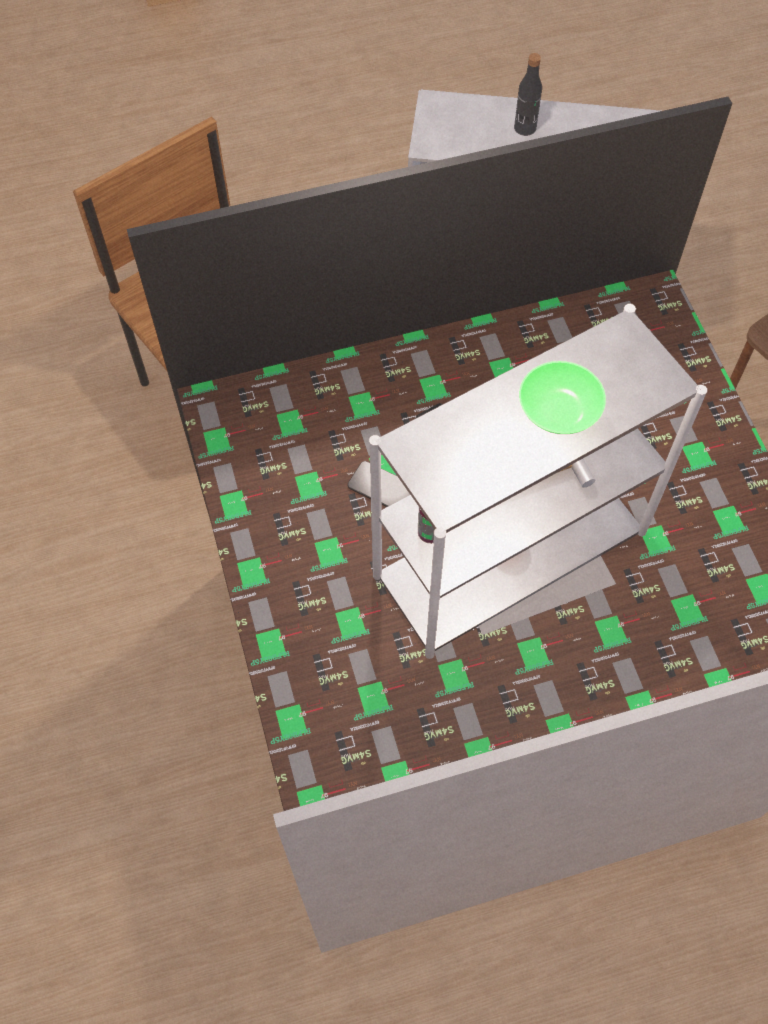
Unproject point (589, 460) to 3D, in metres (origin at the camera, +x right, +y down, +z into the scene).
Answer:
(0.377, -0.094, 2.157)

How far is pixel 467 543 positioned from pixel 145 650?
4.877 ft

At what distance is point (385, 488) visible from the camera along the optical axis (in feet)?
7.952

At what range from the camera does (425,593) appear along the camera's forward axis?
2.305 metres

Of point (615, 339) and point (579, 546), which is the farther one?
point (579, 546)

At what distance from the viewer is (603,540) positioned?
92.87 inches

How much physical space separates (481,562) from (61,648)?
1.650 metres

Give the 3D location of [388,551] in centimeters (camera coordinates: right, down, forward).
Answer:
(0.9, 7.9, 236.6)

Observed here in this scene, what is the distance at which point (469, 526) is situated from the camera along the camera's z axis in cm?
209.4

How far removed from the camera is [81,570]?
3.394m

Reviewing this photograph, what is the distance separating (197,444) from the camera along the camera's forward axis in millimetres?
2485

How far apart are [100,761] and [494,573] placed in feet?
4.509

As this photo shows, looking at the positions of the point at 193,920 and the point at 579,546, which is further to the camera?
the point at 193,920

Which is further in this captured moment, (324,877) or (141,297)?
(141,297)

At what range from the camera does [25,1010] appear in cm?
284.3

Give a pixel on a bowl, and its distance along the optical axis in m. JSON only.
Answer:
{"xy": [562, 397], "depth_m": 1.919}

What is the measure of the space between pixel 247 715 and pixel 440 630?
108.7 centimetres

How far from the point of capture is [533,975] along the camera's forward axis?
2.877 meters
